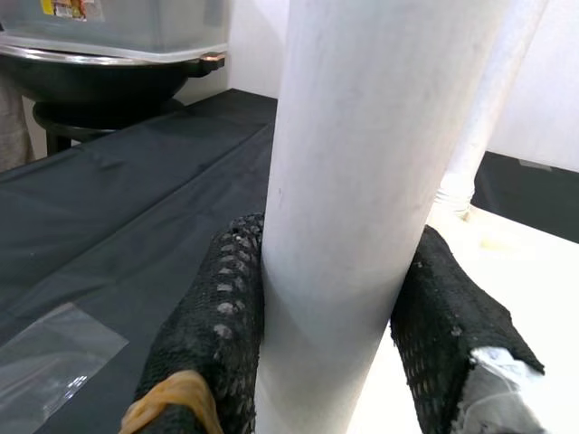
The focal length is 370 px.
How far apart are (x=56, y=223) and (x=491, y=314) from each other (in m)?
0.40

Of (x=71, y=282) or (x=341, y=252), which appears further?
(x=71, y=282)

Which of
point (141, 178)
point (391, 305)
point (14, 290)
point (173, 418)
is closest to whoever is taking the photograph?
point (173, 418)

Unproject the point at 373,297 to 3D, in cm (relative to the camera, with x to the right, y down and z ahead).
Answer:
(1.6, 1.6, 7.1)

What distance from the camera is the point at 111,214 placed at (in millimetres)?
380

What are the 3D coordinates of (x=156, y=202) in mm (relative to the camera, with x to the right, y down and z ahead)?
(-150, -12, 409)

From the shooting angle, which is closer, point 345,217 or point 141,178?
point 345,217

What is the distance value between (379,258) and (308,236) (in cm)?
1.3

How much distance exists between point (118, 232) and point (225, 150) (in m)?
0.23

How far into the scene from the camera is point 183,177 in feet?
1.53

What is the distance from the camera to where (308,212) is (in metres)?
0.06

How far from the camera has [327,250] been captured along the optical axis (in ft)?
0.21

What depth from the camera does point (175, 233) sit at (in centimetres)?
36.5

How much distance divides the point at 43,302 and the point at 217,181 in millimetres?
238

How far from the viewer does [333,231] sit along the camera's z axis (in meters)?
0.06

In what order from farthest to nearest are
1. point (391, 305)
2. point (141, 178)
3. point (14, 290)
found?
point (141, 178) → point (14, 290) → point (391, 305)

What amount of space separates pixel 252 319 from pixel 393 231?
3.0 centimetres

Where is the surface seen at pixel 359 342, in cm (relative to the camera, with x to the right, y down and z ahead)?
(1.5, 2.8, 7.8)

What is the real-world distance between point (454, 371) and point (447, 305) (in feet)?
0.03

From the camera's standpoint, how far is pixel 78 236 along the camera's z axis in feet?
1.14

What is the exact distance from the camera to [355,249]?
0.06 meters

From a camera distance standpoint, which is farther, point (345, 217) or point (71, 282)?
point (71, 282)

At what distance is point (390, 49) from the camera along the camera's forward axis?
51 millimetres
